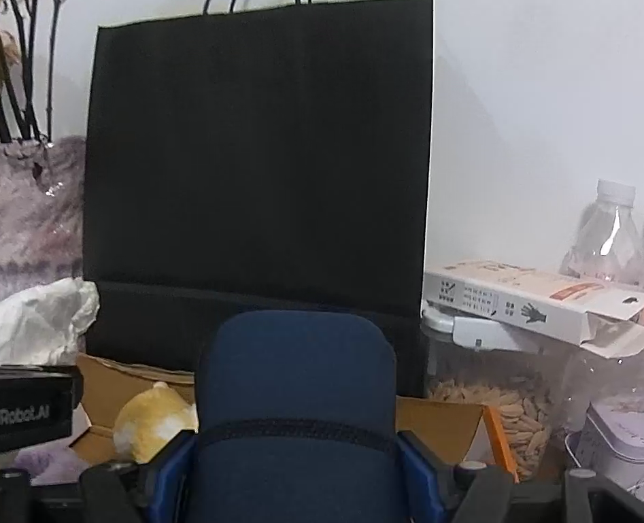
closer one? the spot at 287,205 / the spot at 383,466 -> spot at 383,466
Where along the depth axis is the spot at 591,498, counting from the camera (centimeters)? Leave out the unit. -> 7.5
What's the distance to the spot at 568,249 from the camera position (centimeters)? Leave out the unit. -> 40.1
